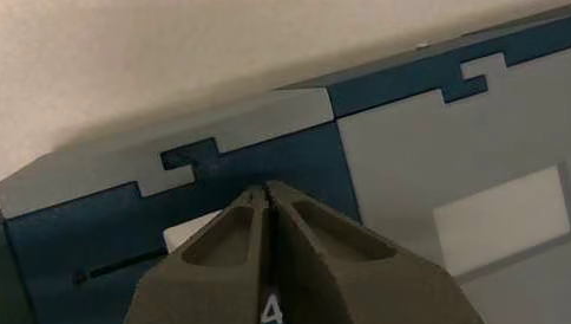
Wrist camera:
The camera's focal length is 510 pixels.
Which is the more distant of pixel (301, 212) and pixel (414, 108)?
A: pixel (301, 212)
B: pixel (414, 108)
B
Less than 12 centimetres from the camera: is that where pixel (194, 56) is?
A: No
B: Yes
A
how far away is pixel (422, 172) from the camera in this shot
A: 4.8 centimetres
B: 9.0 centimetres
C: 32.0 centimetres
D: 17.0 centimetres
D
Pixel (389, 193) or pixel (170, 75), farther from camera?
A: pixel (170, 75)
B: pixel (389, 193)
A
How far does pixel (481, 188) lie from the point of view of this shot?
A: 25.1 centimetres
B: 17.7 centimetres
B
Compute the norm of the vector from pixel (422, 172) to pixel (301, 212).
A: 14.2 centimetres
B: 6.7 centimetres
B
